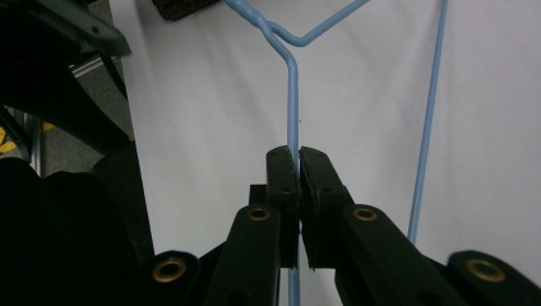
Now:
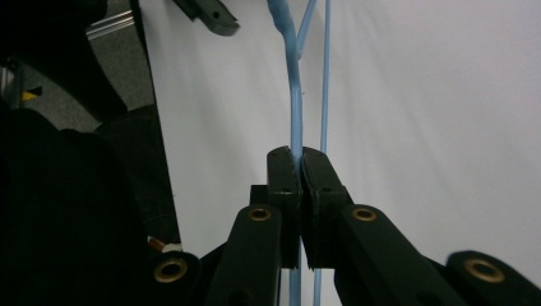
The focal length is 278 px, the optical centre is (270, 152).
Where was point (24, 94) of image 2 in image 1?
[45, 125]
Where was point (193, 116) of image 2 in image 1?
[175, 156]
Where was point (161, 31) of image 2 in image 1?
[138, 59]
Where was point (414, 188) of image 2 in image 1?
[454, 233]
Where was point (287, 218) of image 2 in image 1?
on the gripper
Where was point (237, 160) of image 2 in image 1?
[227, 207]
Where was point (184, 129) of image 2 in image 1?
[165, 173]
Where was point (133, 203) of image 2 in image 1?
[128, 250]
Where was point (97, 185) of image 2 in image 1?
[82, 239]
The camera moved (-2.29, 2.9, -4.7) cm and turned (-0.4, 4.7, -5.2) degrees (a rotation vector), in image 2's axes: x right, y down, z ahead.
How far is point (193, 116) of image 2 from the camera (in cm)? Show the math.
Match in image 1: (175, 156)
Lens distortion: small
Corrected for the turn = (175, 156) rotated by (0.4, -4.7, 5.2) degrees = (149, 144)
Disparity in x = 149 - 193 = -44 px
Pixels from centre = 149 - 270 = -121 px
Depth = (focal length × move right - pixels from centre × move ahead) / disparity = (278 × (-2.29) - (-121) × (-4.7)) / (-44) = (-636.62 - 568.7) / (-44) = -1205.32 / (-44) = 27.4 cm
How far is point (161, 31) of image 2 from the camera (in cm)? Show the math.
Match in image 1: (138, 59)
Lens distortion: small
Corrected for the turn = (138, 59) rotated by (0.4, -4.7, 5.2) degrees = (118, 40)
Disparity in x = 118 - 161 = -43 px
Pixels from centre = 118 - 270 = -152 px
Depth = (focal length × move right - pixels from centre × move ahead) / disparity = (278 × (-2.29) - (-152) × (-4.7)) / (-43) = (-636.62 - 714.4) / (-43) = -1351.02 / (-43) = 31.4 cm
